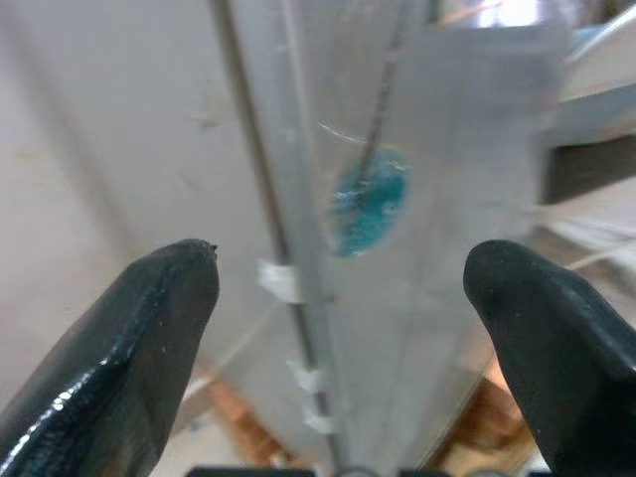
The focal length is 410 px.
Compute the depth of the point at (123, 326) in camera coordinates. Approximately 6.2 centimetres.
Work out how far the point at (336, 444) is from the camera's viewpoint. I'd estimate 44.1 centimetres.
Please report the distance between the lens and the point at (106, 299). Around 6.9 centimetres.
